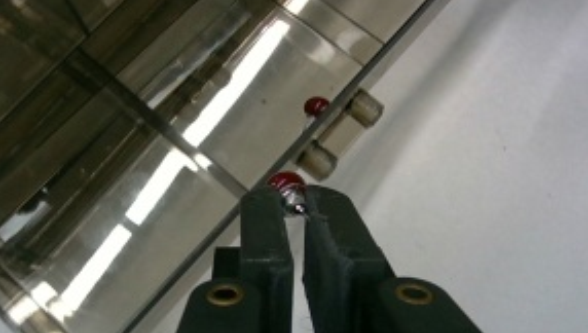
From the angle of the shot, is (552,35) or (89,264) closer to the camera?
(89,264)

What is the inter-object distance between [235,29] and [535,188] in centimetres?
14.8

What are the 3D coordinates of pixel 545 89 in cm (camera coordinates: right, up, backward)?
(11.4, 3.5, -21.6)

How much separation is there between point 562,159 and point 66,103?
200 mm

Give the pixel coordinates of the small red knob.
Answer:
(286, 181)

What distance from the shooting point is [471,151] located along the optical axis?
203mm

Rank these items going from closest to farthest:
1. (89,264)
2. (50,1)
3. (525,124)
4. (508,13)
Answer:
1. (50,1)
2. (89,264)
3. (525,124)
4. (508,13)

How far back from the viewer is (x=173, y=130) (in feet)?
0.666

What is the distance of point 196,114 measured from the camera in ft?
0.677

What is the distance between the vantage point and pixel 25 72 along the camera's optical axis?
0.124 meters

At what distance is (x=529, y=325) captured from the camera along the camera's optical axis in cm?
17.5

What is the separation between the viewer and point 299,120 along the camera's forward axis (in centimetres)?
20.6

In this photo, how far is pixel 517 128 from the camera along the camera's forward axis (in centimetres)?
20.7

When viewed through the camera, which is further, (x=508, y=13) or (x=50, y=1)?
(x=508, y=13)

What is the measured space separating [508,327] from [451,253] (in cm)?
3.4

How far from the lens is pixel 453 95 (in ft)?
0.699

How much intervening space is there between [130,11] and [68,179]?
2.66 inches

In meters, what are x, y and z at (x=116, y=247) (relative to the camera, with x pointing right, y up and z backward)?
(-0.075, -0.034, -0.181)
